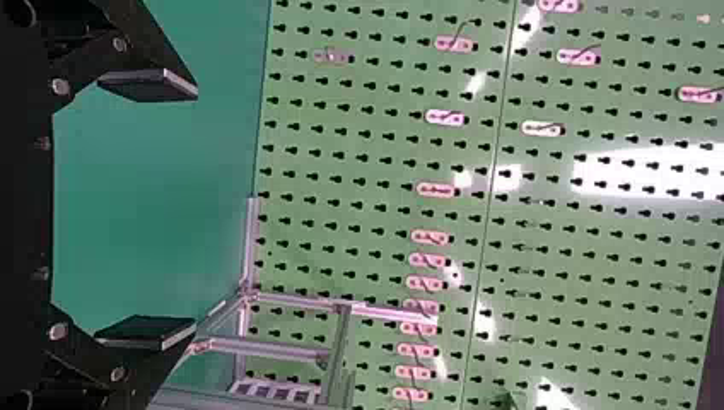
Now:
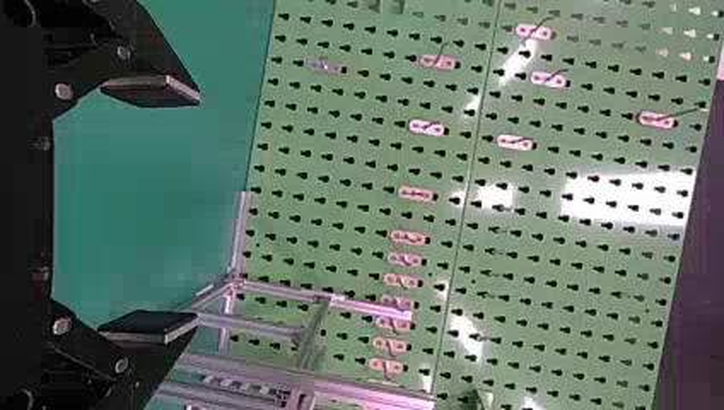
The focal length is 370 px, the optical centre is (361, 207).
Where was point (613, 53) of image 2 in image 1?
[648, 23]
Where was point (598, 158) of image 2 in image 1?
[633, 140]
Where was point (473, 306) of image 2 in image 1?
[503, 306]
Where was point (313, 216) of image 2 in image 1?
[327, 219]
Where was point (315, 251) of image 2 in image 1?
[330, 257]
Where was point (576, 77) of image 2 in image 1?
[607, 53]
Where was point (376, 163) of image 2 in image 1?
[392, 159]
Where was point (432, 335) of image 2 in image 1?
[460, 339]
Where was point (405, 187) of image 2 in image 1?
[424, 183]
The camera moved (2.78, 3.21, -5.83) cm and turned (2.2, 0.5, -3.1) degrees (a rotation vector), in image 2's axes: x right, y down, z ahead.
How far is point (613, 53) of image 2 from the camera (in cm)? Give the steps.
In image 1: (648, 23)
Lens distortion: small
Without the rotation = (648, 23) rotated by (-2.2, -0.5, 3.1) degrees = (647, 57)
Parallax in x = 647 - 613 = 34 px
Pixels from centre = 647 - 361 = 286 px
Depth = (focal length · move right - pixels from centre · move ahead) / parallax = (370 · 2.78 - 286 · (-5.83)) / 34 = (1028.6 - (-1667.38)) / 34 = 2695.98 / 34 = 79.3 cm
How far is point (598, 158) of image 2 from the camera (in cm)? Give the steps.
In image 1: (633, 140)
Lens distortion: small
Without the rotation = (633, 140) rotated by (-2.2, -0.5, 3.1) degrees = (629, 169)
Parallax in x = 629 - 598 = 31 px
Pixels from centre = 629 - 361 = 268 px
Depth = (focal length · move right - pixels from centre · move ahead) / parallax = (370 · 2.78 - 268 · (-5.83)) / 31 = (1028.6 - (-1562.44)) / 31 = 2591.04 / 31 = 83.6 cm
